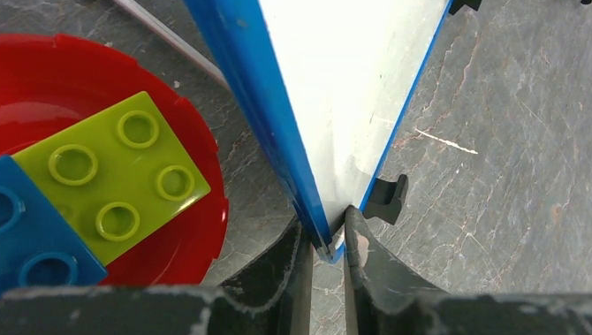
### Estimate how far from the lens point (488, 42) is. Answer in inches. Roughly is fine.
11 in

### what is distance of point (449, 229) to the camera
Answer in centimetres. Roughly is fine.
24 cm

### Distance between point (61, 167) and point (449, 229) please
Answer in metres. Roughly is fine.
0.22 m

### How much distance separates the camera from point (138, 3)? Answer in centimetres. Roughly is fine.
15 cm

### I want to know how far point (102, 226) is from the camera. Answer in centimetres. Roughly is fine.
9 cm

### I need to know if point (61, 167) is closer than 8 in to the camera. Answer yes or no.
Yes

